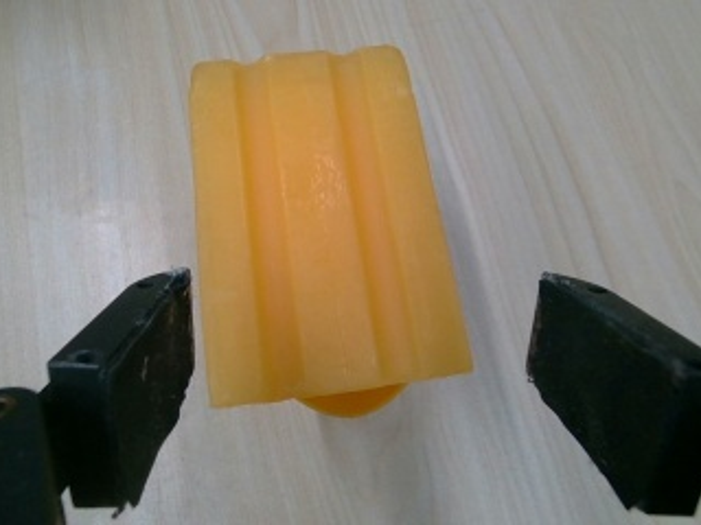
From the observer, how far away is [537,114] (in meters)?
0.255

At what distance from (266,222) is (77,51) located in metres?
0.196

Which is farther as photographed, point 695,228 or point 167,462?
point 695,228

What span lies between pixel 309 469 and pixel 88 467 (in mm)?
145

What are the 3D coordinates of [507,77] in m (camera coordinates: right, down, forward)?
(0.083, -0.099, 0.260)

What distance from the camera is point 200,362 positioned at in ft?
0.672

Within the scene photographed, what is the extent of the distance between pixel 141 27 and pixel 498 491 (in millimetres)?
291

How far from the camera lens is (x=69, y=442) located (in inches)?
2.49

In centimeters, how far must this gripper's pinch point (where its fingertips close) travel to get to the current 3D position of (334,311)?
2.0

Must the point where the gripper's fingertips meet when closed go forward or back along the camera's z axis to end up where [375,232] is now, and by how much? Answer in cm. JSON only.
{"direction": "forward", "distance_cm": 2.5}

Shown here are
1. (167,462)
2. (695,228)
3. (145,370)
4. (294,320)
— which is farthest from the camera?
(695,228)

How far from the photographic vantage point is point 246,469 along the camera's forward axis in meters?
0.195

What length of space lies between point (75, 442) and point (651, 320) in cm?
8.8

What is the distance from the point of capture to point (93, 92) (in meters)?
0.240

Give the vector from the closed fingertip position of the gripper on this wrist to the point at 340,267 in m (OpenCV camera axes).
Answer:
(-0.003, -0.005, 0.021)

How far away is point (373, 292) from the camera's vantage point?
0.133m

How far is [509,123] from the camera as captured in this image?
252 millimetres

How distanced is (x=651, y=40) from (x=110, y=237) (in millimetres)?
306

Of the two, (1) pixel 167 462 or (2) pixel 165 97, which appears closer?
(1) pixel 167 462

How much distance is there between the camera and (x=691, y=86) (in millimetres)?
267

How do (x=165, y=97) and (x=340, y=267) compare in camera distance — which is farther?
(x=165, y=97)

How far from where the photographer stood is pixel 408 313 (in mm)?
133

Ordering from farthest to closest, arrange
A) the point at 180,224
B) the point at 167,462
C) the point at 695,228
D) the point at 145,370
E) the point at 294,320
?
the point at 695,228
the point at 180,224
the point at 167,462
the point at 294,320
the point at 145,370

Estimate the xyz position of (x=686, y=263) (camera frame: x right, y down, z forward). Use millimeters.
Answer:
(159, 0, 238)

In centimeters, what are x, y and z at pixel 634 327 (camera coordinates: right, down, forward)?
(4.3, 1.0, 7.6)

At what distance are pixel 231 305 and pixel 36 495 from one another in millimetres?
82

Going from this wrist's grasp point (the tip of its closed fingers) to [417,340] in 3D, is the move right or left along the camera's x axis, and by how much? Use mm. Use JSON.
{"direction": "right", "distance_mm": 18}
